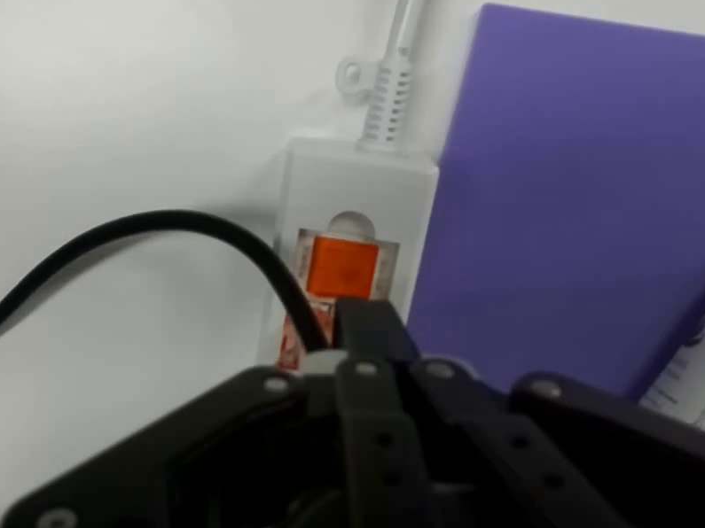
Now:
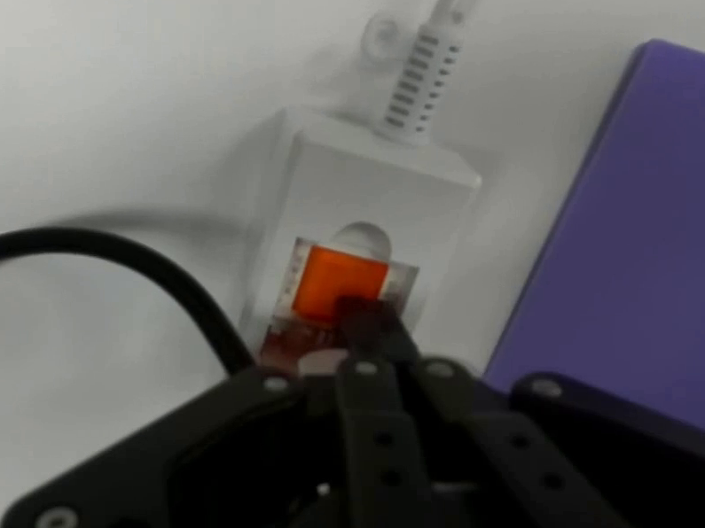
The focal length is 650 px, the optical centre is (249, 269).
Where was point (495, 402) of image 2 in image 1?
on the gripper
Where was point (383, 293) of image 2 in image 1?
moved
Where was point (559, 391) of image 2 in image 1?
on the gripper
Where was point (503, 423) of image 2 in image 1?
on the gripper
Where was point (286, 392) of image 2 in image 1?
on the gripper
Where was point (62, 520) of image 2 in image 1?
on the gripper
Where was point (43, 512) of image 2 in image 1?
on the gripper
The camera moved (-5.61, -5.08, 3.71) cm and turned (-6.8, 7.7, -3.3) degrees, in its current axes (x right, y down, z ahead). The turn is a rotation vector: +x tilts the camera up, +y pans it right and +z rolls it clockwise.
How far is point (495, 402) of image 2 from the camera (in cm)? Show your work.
In image 1: it moves with the camera, so can't triangulate
Depth by eye ≈ 11.7 cm
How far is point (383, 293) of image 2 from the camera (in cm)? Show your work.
In image 1: it moved, so can't triangulate
Depth by eye ≈ 17.3 cm
